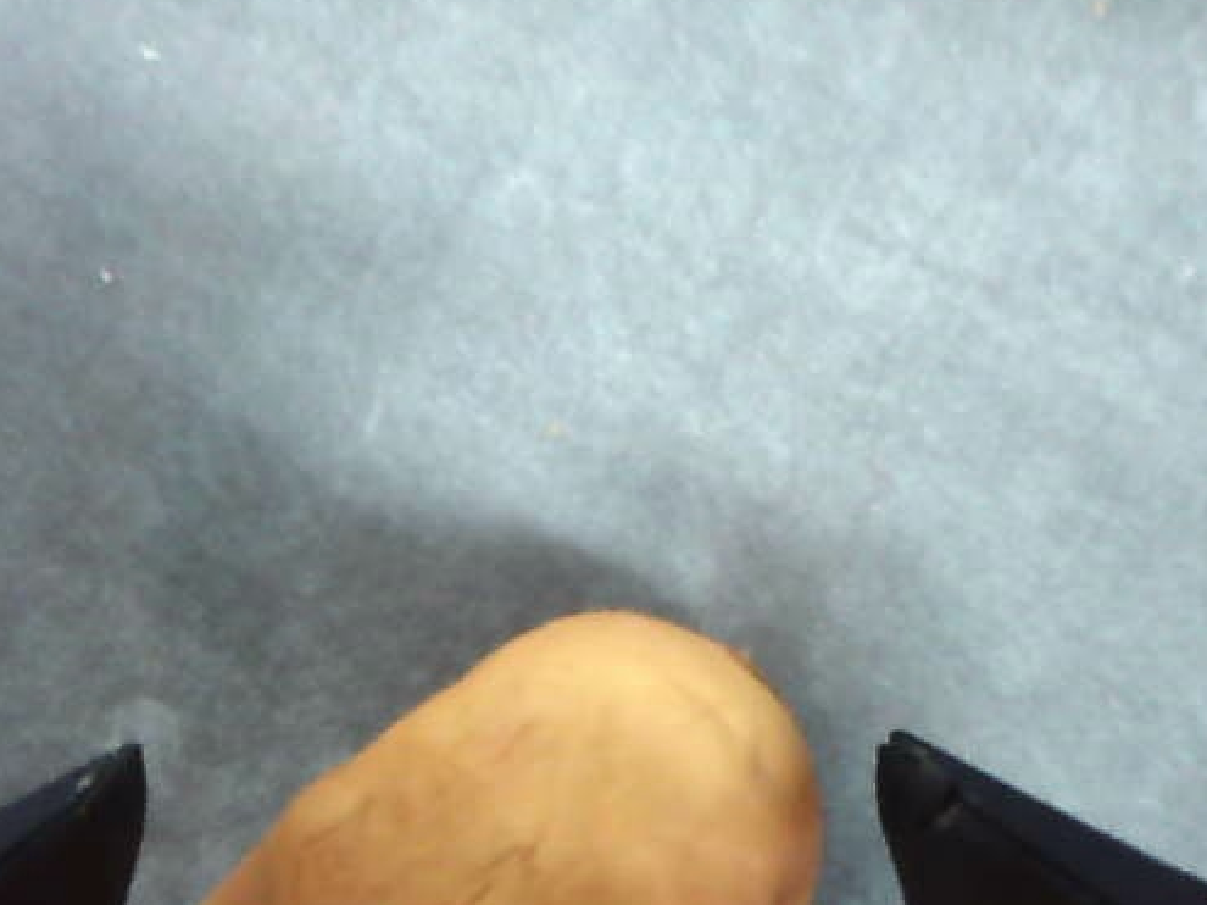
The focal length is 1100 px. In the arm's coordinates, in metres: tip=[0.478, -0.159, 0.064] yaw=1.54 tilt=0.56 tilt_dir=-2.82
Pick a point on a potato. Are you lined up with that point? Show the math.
Potato: at (508, 903)
Where the gripper would land: (512, 774)
Gap right in the picture ≈ 0.002 m
Gap up in the picture ≈ -0.012 m
Picture right, in the arm's axes = (cos(yaw), sin(yaw)) = (cos(1.54), sin(1.54)) = (0.031, 1.000)
Picture up, in the arm's axes = (-sin(yaw), cos(yaw)) = (-1.000, 0.031)
Move = gap right · picture right + gap up · picture up = 0.002 · (0.031, 1.000) + (-0.012) · (-1.000, 0.031) = (0.012, 0.002) m
New position = tip + move = (0.478, -0.159) + (0.012, 0.002) = (0.490, -0.157) m
Length of the move = √(0.012² + 0.002²) = 0.012 m
Lined up (within 0.02 m)? 0.012 < 0.02, so yes
